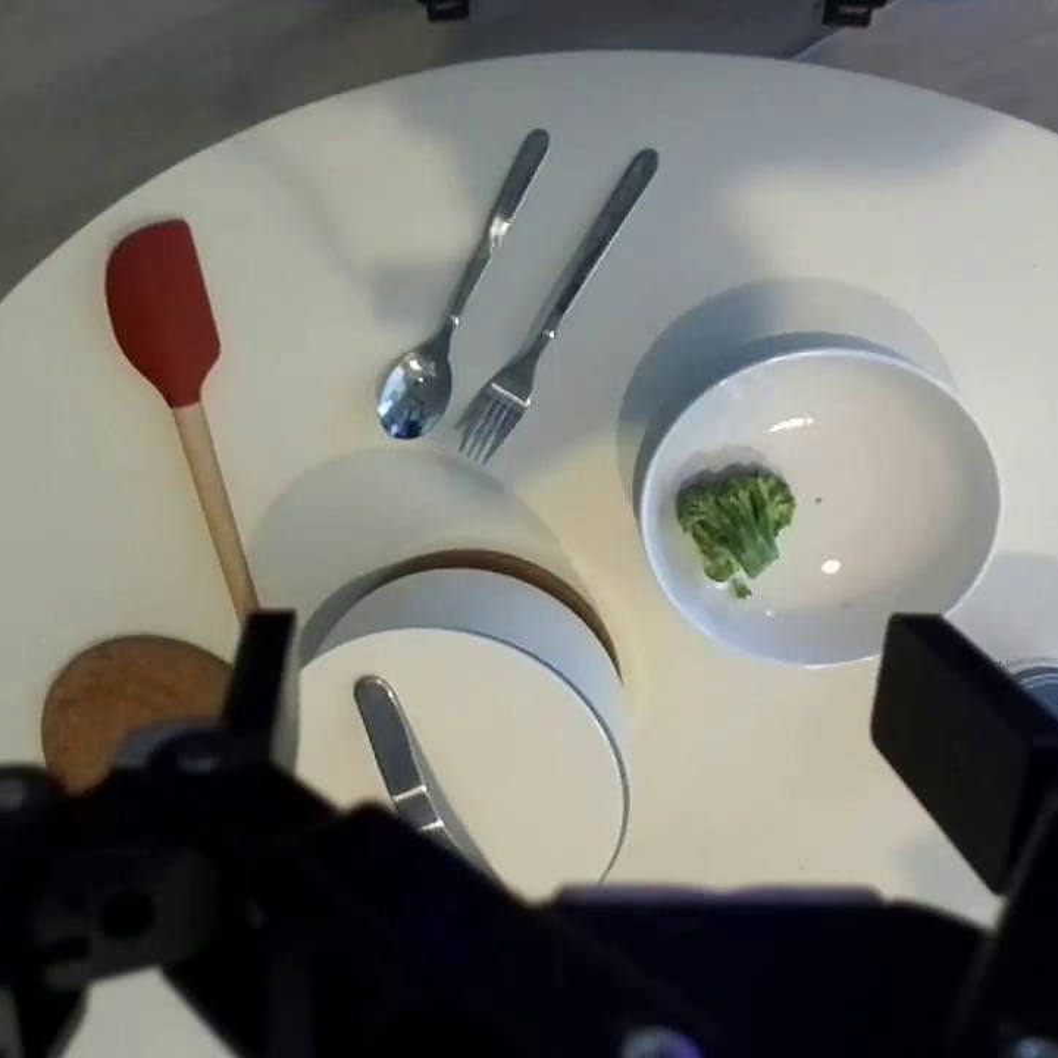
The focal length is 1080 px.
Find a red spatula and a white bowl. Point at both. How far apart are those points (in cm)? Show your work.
Red spatula: pixel (163, 309), depth ≈ 62.3 cm
White bowl: pixel (888, 572), depth ≈ 60.8 cm
Difference across the image ≈ 43.8 cm
Depth difference = 62.3 − 60.8 = 1.5 cm
Distance = √(difference across the image² + depth difference²) = √(43.8² + 1.5²) = 43.8 cm
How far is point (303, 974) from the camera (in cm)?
9.7
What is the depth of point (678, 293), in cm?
59.3
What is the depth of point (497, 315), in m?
0.61
